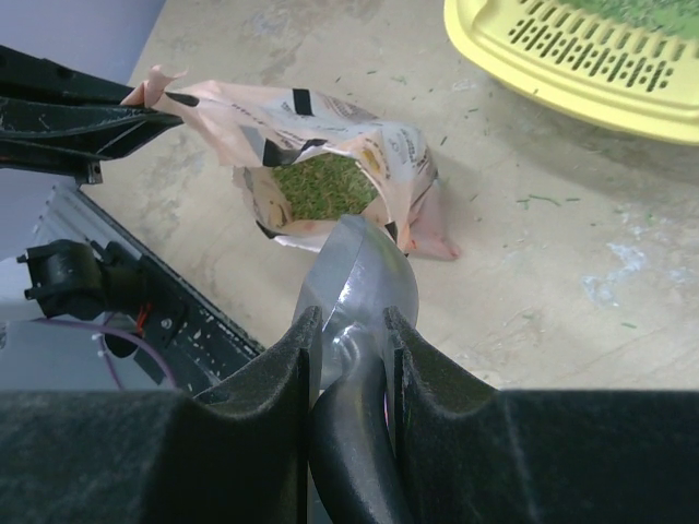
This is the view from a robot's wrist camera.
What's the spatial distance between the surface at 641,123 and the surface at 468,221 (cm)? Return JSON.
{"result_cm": 17.1}
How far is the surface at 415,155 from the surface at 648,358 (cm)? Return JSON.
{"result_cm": 26.2}
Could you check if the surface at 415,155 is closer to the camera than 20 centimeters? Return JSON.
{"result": false}
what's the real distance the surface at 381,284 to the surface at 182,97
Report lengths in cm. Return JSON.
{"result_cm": 21.7}
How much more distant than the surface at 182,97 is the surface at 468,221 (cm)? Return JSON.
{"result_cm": 14.5}
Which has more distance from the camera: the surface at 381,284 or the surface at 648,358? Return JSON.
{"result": "surface at 648,358"}
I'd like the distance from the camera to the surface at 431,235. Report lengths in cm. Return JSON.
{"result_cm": 43.1}
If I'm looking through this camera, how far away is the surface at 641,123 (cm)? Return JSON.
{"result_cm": 30.4}
